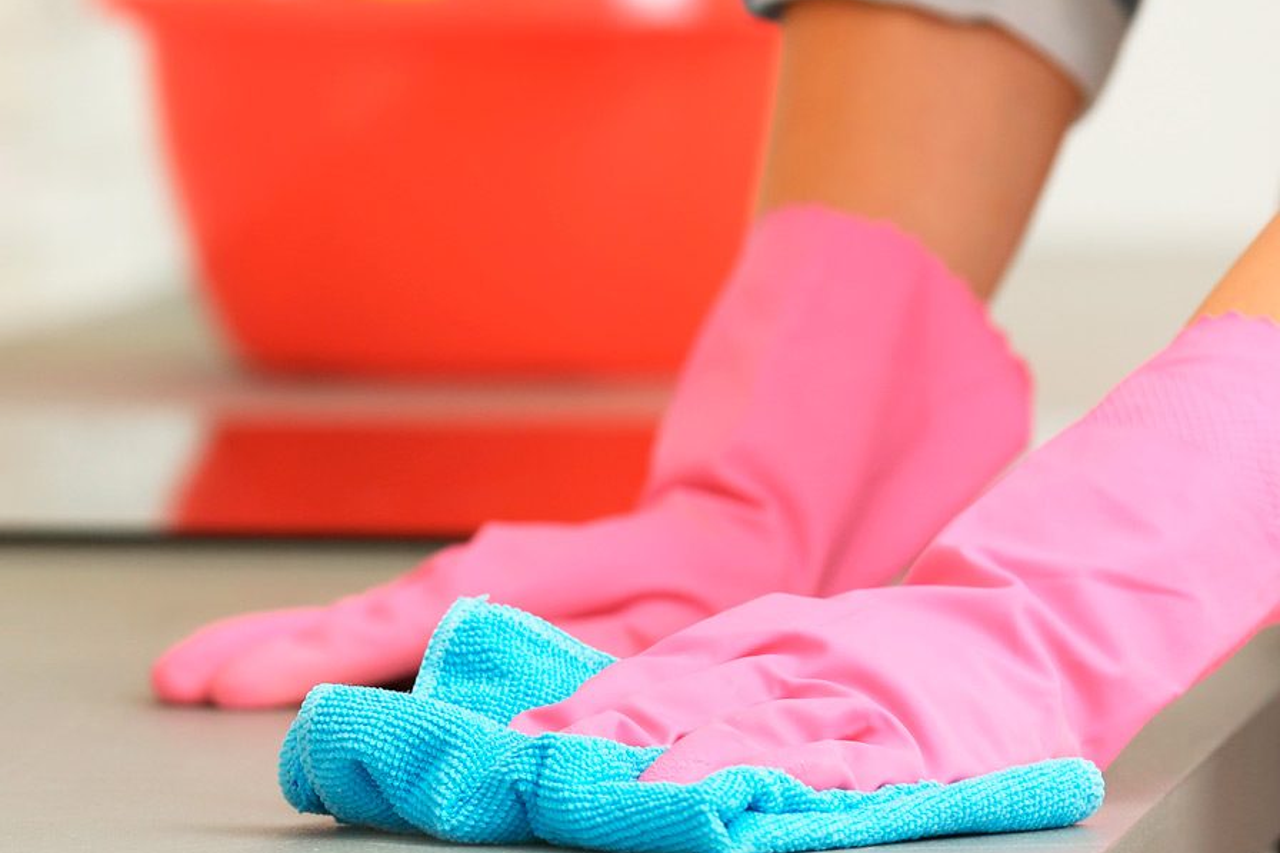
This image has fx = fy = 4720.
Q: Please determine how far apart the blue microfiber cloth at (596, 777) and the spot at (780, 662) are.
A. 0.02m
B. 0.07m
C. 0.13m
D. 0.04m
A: B. 0.07m
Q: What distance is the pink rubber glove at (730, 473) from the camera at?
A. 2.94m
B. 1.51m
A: B. 1.51m
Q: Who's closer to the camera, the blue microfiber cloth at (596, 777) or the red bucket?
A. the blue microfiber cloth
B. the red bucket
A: A. the blue microfiber cloth
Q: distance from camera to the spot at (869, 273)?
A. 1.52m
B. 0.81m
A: A. 1.52m
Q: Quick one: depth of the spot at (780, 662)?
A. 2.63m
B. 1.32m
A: B. 1.32m
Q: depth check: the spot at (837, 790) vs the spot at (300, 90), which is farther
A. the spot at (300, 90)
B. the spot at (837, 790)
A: A. the spot at (300, 90)
